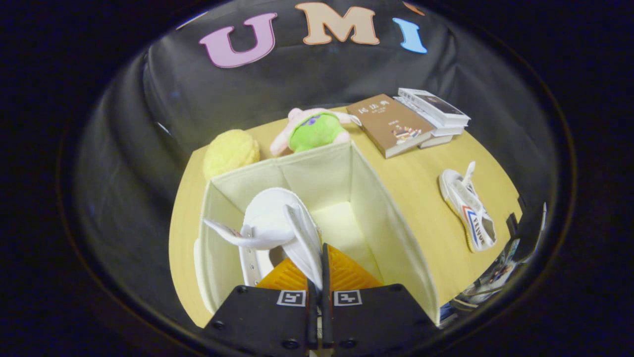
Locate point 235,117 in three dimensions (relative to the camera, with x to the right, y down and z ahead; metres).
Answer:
(-0.400, -0.360, 0.625)

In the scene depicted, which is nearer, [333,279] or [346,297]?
[346,297]

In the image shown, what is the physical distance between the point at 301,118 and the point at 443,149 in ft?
1.501

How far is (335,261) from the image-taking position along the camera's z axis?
11.4cm

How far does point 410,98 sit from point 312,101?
444mm

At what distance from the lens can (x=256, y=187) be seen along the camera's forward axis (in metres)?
0.230

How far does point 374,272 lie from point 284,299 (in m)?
0.233

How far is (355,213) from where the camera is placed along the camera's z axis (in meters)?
0.292

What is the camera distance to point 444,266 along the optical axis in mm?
220

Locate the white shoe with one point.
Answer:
(275,222)

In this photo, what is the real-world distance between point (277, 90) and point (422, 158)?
65.0 cm

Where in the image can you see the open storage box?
(396, 222)

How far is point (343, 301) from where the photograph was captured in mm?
58

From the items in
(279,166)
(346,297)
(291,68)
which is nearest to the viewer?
(346,297)

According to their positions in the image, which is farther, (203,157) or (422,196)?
(203,157)

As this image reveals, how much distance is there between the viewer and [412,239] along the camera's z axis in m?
0.125

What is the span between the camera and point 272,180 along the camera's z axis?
229 millimetres

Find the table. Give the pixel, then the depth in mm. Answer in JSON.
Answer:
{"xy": [411, 179], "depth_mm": 361}

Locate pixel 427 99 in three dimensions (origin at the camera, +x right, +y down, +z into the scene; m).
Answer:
(0.411, -0.378, 0.440)

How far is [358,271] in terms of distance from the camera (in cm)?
9.5
